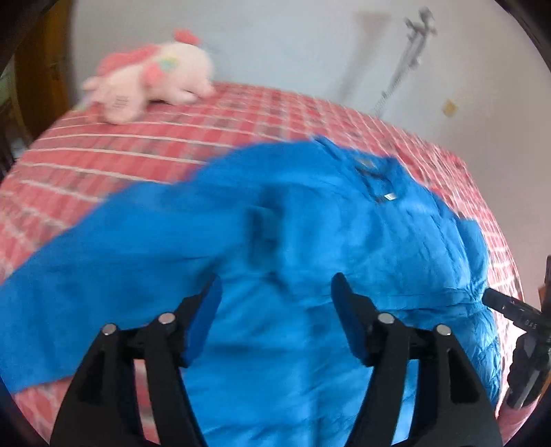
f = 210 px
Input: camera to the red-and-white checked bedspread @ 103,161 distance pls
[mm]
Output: It's 243 millimetres away.
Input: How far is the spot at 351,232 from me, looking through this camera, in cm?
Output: The camera is 22.4 centimetres from the spot at 351,232.
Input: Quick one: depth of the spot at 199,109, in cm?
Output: About 37.9 centimetres.
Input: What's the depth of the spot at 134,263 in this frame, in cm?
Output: Roughly 14.1 centimetres.
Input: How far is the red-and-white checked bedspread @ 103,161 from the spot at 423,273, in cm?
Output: Around 49.7 centimetres.
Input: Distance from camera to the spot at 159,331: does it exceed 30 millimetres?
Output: Yes
